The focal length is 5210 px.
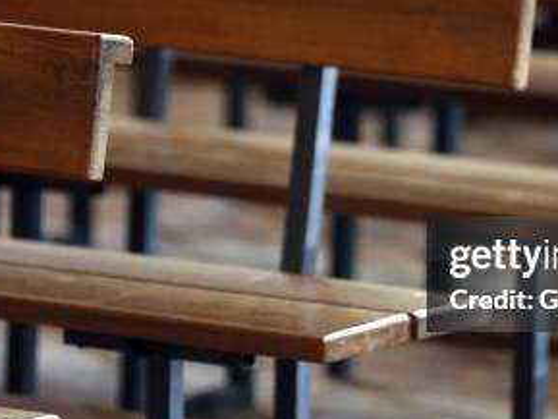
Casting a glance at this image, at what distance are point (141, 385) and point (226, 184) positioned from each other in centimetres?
105

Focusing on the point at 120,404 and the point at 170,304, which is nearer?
the point at 170,304

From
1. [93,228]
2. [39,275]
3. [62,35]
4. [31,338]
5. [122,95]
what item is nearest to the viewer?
[62,35]

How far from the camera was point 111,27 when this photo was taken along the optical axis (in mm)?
8132

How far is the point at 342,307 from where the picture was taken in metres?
7.21

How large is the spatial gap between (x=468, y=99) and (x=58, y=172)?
4034 millimetres

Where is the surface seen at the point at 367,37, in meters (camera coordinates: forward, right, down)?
(7.66, 0.13, -0.25)

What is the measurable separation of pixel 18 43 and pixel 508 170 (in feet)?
8.26

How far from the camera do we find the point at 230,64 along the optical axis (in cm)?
1122

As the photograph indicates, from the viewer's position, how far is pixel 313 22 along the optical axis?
772 cm

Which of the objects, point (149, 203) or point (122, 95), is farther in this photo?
point (122, 95)

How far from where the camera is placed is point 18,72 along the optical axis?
646cm

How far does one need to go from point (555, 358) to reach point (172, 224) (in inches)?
118

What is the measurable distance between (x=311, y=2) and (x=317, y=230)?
36 centimetres

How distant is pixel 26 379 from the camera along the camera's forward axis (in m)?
9.65

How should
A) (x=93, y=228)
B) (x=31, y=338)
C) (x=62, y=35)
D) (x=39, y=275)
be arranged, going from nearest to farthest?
(x=62, y=35), (x=39, y=275), (x=31, y=338), (x=93, y=228)

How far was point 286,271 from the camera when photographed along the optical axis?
25.7 feet

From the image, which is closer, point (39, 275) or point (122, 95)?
point (39, 275)

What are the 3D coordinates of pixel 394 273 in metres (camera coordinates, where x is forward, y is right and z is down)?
(12.37, 0.27, 0.15)

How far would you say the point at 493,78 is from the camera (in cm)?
745

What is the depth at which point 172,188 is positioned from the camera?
28.6ft

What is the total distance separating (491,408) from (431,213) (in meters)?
1.97

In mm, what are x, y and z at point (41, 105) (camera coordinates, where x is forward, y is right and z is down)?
(6455, -294, -129)
